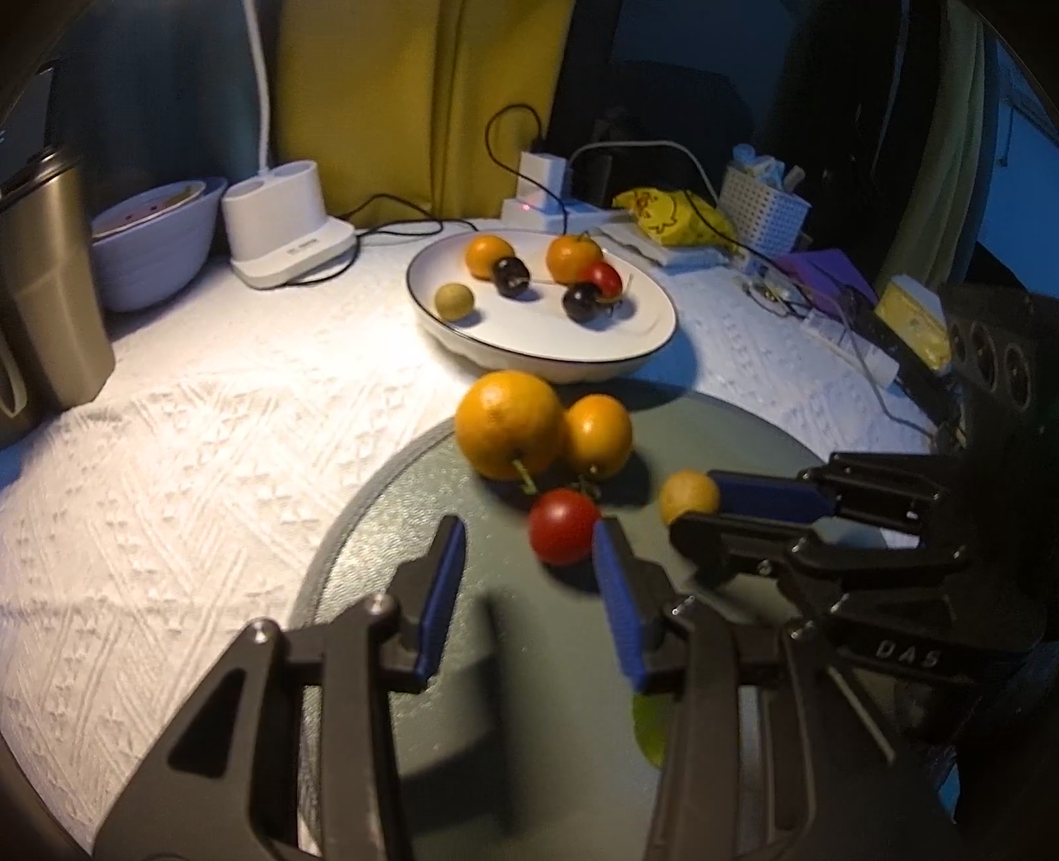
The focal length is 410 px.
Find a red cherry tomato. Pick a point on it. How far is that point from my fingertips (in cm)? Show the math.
Where the fingertips would meet: pixel (525, 533), depth: about 13.1 cm
Red cherry tomato: pixel (564, 515), depth: about 13.5 cm
Ahead = object depth - fingertip depth = 13.5 - 13.1 = 0.4 cm
Right of the fingertips: about 1.3 cm
Down from the fingertips: about -0.5 cm
Straight-line distance = sqrt(ahead^2 + right^2 + down^2) = sqrt(0.4^2 + 1.3^2 + (-0.5)^2) = 1.4 cm
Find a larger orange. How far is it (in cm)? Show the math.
Location: (509, 416)
Opposite edges: (455, 425), (563, 425)
Size in the image = 563 - 455 = 108 px
Physical size: about 4.0 cm
Distance from the camera = focal length * physical size / size in the image = 410 * 4.0 / 108 = 15.2 cm
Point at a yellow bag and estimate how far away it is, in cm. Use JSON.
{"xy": [667, 216], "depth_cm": 35.5}
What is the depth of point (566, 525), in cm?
13.3
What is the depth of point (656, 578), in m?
0.09
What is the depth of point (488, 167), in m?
0.35
